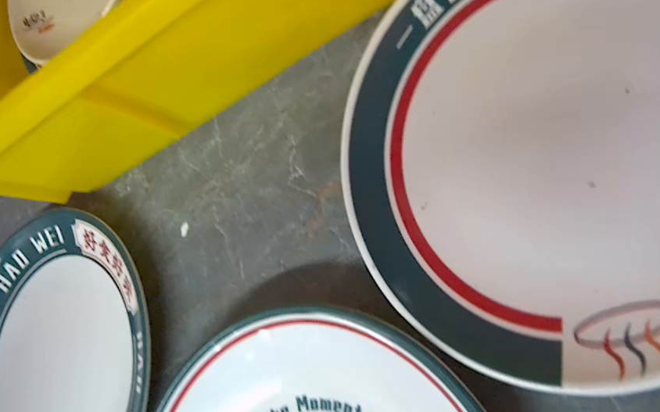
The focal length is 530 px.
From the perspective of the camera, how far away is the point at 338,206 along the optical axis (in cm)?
25.9

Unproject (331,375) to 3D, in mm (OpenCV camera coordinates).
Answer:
(1, 68, 234)

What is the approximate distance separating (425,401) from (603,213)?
9.5cm

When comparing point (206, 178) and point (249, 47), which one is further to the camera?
point (206, 178)

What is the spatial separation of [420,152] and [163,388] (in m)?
0.184

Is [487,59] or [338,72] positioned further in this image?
[338,72]

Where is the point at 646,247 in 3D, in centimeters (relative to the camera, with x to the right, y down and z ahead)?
(11.4, 1.4, 18.7)

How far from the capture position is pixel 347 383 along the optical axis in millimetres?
231

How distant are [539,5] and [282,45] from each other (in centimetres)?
12.1

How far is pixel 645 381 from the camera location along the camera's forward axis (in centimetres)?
17.1

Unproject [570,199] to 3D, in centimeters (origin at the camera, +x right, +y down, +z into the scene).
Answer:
(9.4, -0.3, 20.2)

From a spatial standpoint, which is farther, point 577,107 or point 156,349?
point 156,349

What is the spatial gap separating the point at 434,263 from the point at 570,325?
56mm

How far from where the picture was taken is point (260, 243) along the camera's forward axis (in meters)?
0.279

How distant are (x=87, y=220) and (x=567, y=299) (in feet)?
0.874

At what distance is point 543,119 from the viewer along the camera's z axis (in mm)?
211

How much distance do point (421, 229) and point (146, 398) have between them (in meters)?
0.162

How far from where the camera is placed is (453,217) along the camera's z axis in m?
0.223

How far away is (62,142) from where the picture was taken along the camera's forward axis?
10.82 inches

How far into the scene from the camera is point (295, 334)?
236 mm

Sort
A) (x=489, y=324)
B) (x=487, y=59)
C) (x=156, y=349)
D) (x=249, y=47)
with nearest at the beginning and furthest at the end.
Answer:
(x=489, y=324)
(x=487, y=59)
(x=249, y=47)
(x=156, y=349)

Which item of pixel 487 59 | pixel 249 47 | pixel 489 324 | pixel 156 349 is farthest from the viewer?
pixel 156 349

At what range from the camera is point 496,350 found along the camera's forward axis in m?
0.197
